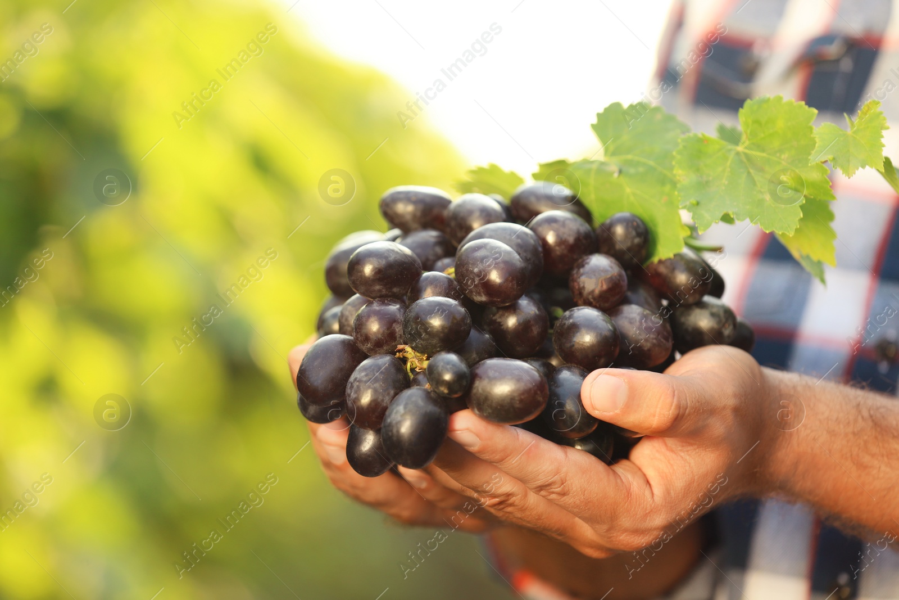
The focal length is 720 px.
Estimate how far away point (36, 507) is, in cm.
47.0
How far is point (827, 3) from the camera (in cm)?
48.1
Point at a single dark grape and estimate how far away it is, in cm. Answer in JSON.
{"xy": [414, 427], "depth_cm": 24.8}
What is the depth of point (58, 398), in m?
0.47
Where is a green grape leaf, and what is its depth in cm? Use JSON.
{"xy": [631, 172], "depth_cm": 33.9}
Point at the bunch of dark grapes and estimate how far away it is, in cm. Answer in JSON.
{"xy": [498, 319], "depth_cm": 28.5}
